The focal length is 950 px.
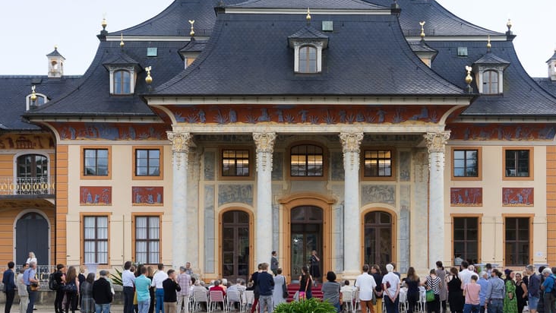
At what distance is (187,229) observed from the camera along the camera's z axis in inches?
1425

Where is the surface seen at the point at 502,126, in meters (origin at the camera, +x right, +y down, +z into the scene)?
(8.88, -1.19, 37.20)

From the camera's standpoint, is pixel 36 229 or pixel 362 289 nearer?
pixel 362 289

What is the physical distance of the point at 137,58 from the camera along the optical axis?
40.2m

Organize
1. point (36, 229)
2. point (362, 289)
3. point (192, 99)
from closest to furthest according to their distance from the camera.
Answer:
point (362, 289) → point (192, 99) → point (36, 229)

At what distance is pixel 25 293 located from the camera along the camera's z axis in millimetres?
28812

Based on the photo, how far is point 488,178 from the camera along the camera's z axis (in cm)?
3725

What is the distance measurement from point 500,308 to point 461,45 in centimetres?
1891

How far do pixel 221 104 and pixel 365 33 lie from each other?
265 inches

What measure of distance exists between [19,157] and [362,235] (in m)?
15.6

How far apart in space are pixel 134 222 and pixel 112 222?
2.82 ft

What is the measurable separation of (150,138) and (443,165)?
11720 mm

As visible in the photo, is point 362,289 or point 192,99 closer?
point 362,289

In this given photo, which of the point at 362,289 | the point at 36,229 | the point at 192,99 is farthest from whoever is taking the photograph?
the point at 36,229

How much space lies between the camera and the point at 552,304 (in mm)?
25114

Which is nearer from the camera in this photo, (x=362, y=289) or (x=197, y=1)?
(x=362, y=289)

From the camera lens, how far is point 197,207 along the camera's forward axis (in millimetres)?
37173

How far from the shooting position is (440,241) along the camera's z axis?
33.4m

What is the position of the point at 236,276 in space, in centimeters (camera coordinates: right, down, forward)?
(-162, 468, 3718)

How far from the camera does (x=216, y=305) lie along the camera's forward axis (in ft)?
101

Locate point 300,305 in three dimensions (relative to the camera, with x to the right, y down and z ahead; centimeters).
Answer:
(47, 310, 1971)

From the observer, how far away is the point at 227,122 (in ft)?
112

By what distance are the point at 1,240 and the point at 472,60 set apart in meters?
21.8
